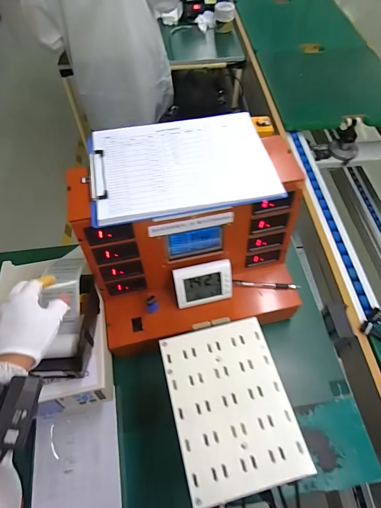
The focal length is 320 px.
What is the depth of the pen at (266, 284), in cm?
68.1
